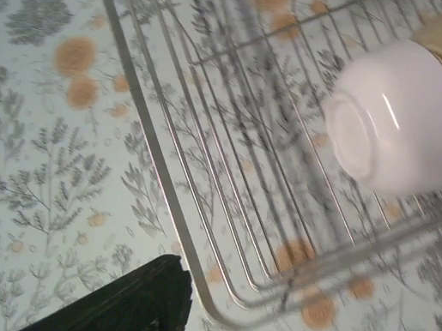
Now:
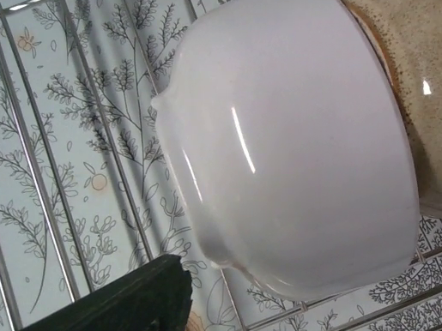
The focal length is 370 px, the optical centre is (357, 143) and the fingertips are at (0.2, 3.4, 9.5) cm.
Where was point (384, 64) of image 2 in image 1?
out of view
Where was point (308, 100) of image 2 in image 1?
[420, 92]
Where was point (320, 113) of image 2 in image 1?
[426, 97]
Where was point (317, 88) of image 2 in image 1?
[424, 86]
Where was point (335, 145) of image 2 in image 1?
[433, 110]
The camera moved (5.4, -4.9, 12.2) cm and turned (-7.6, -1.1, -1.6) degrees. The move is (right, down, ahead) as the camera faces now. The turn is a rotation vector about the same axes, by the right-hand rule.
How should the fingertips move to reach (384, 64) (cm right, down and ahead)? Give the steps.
In image 1: out of view, so can't triangulate
Depth ≈ 9.1 cm
Right of the camera = (x − centre x) × depth ÷ focal length = (384 − 357) × 9.1 ÷ 370 = 0.7 cm
Down from the camera = (y − centre y) × depth ÷ focal length = (64 − 143) × 9.1 ÷ 370 = -1.9 cm
Offset = (right, down, depth) − fingertips = (0.7, -1.9, 9.1) − (0.2, 3.4, 9.5) = (0.5, -5.3, -0.4) cm
Between the fingers? no
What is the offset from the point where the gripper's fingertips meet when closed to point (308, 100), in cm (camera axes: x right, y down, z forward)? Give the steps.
In image 1: (420, 92)
Lens distortion: small
Without the rotation = (420, 92) rotated by (7.6, 1.1, 1.6) degrees = (431, 42)
Parallax in x = 431 − 308 = 123 px
Pixels from centre = 431 − 357 = 74 px
Depth = (focal length × move right − pixels from centre × move ahead) ÷ parallax = (370 × 5.4 − 74 × 12.2) ÷ 123 = (1998 − 902.8) ÷ 123 = 1095.2 ÷ 123 = 8.9 cm
Right of the camera = (x − centre x) × depth ÷ focal length = (308 − 357) × 8.9 ÷ 370 = -1.2 cm
Down from the camera = (y − centre y) × depth ÷ focal length = (100 − 143) × 8.9 ÷ 370 = -1.0 cm
Offset = (right, down, depth) − fingertips = (-1.2, -1.0, 8.9) − (0.2, 3.4, 9.5) = (-1.4, -4.4, -0.6) cm
Between the fingers? no
